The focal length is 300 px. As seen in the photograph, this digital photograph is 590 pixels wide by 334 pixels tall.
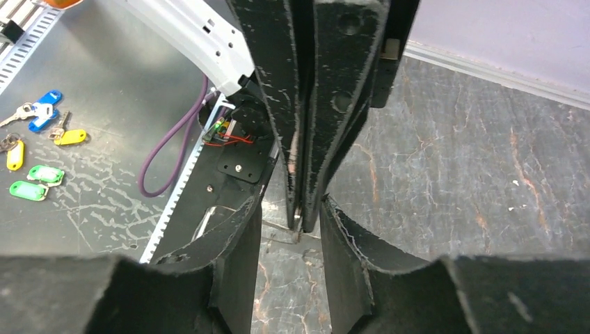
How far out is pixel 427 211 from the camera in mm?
465

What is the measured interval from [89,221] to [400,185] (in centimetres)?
47.0

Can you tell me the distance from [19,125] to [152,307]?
1.995 feet

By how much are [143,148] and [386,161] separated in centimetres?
38.8

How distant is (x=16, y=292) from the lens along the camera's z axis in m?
0.031

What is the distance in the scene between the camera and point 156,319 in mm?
42

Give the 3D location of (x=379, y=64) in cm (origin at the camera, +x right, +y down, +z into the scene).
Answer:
(3.9, -4.7, 13.6)

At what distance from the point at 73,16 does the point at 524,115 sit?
83.6cm

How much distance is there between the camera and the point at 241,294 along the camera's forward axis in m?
0.089

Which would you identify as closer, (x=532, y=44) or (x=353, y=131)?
(x=353, y=131)

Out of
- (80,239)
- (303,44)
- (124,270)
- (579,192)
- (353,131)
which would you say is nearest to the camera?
(124,270)

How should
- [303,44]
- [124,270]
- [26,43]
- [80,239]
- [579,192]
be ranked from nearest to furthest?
[124,270] → [303,44] → [80,239] → [579,192] → [26,43]

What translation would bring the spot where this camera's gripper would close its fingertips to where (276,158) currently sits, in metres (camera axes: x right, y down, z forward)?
(-0.025, -0.031, 0.330)

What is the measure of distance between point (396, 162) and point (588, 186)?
0.319 meters

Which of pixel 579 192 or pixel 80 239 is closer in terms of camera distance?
pixel 80 239

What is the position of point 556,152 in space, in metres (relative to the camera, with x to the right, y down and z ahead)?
(0.449, -0.026, 0.508)

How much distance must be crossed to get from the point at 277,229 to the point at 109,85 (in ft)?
1.224

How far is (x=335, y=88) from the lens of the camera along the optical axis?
11.2 centimetres

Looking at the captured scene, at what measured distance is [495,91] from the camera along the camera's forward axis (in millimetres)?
542

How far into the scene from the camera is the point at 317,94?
0.381ft

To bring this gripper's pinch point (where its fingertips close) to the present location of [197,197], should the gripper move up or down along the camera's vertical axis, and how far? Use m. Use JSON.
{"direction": "down", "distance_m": 0.028}

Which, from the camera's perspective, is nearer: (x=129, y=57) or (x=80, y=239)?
(x=80, y=239)

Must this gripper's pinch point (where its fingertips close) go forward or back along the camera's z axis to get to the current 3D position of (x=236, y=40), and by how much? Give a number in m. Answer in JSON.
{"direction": "forward", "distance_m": 0.188}

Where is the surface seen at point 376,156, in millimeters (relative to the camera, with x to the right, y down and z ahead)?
(134, -18, 490)

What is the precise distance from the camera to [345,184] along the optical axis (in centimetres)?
47.3

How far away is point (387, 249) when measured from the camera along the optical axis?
81 mm

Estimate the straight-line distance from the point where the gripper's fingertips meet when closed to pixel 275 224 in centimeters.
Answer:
30.7
